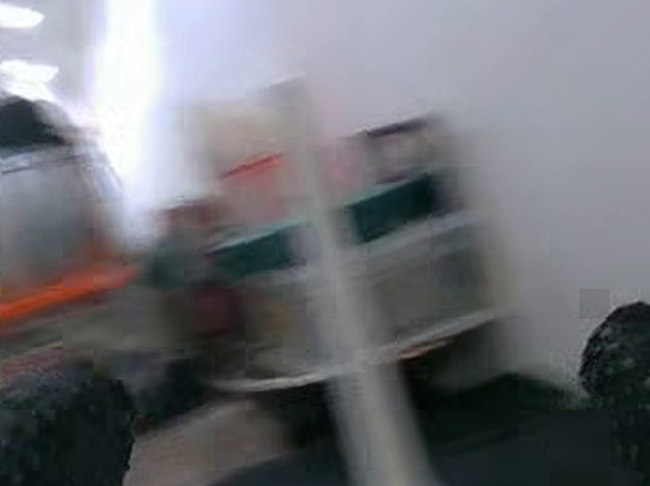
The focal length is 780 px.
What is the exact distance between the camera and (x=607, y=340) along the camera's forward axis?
0.09 m

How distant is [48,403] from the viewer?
7.7 centimetres

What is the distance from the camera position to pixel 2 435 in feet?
0.23

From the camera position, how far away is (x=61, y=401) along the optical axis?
7.9 centimetres

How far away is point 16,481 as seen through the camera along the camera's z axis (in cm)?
6.7

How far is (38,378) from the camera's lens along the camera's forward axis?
0.08m
